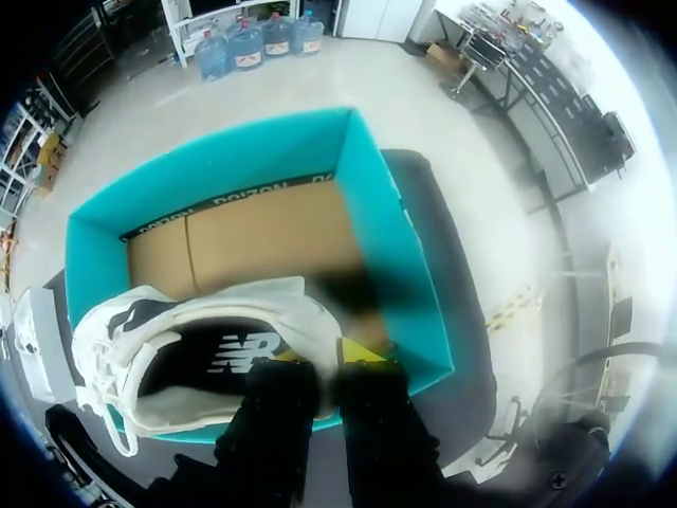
[INFO] spatial distance the box wall at column 392, row 249 to the surface at column 426, row 380 (inches): 5.3
[INFO] closest between the surface at column 481, row 296 and the box wall at column 392, row 249: box wall at column 392, row 249
[INFO] lens-to-surface at column 159, row 168 distance (inches): 7.0
[INFO] sensor-to-surface at column 426, row 380 distance (inches): 6.5
[INFO] the surface at column 493, row 162 depth estimate (inches): 57.3
[INFO] camera range to the surface at column 187, row 235 (inches): 11.6
[INFO] distance camera to the surface at column 336, row 115 (inches): 8.1
[INFO] the surface at column 276, row 133 observed depth (inches): 8.2
